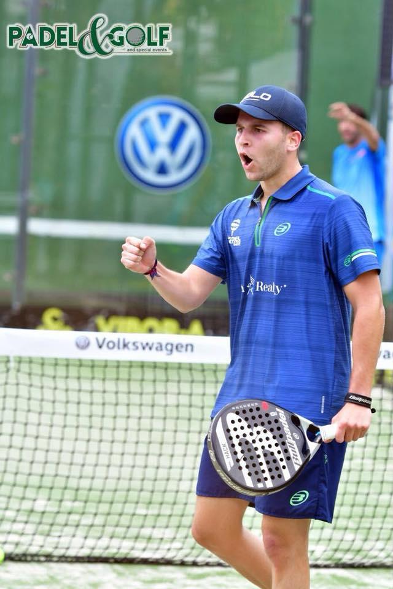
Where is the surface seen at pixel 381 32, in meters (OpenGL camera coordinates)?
(1.77, 2.50, -19.42)

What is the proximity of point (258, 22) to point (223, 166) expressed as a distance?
1.44 m

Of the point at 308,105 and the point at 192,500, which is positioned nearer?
the point at 192,500

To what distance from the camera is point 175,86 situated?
64.4 feet

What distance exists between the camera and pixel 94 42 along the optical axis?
11.3 meters

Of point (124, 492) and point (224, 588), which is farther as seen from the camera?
point (124, 492)

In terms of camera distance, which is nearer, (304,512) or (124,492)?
(304,512)

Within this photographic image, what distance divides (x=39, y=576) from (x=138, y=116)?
11367 millimetres

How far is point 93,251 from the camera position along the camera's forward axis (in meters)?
19.6

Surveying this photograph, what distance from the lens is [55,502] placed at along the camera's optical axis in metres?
10.7

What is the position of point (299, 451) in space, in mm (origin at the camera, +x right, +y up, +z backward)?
(311, -476, -6156)

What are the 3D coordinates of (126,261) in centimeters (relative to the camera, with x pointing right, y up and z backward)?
(-23, 11, -669)

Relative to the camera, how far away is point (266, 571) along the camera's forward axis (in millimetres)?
6918

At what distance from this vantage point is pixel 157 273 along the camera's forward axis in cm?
702

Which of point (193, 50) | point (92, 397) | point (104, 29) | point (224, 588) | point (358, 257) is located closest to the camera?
point (358, 257)

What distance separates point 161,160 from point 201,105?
0.66 m

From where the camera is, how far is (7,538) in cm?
955

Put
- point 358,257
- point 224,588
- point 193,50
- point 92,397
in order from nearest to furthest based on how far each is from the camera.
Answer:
point 358,257 < point 224,588 < point 92,397 < point 193,50

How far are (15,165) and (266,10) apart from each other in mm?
2840

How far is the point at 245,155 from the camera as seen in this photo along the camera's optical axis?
21.7 ft

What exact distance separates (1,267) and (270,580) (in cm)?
1293

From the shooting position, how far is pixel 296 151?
6766 millimetres

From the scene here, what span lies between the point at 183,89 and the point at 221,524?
1313 centimetres
